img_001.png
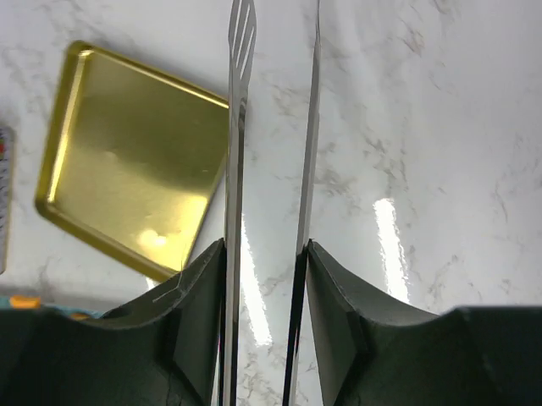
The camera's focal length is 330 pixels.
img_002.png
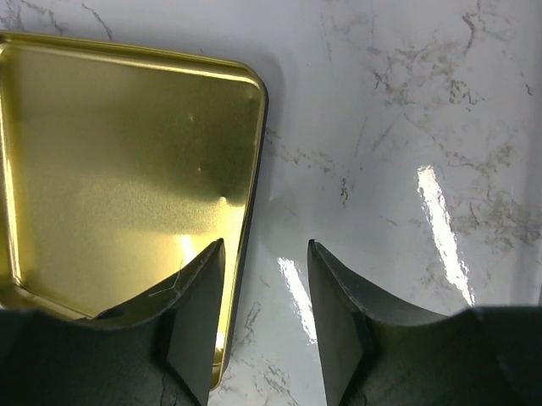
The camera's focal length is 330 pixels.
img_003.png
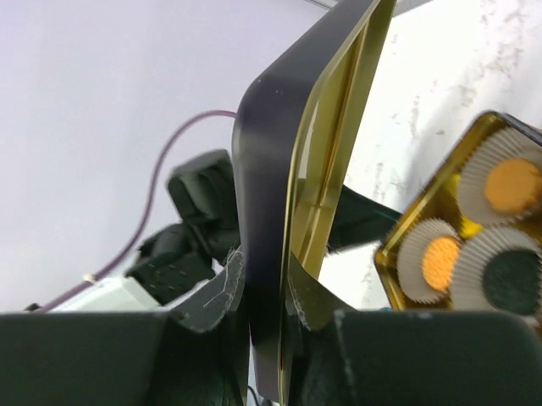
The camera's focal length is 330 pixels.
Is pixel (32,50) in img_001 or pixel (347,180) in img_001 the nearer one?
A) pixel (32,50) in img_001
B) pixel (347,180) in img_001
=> B) pixel (347,180) in img_001
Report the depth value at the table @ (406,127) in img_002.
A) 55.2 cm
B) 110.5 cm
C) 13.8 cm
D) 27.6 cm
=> C) 13.8 cm
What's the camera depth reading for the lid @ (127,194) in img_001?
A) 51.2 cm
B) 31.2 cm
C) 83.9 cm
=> B) 31.2 cm
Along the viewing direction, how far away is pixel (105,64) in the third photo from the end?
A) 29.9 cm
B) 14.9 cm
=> A) 29.9 cm
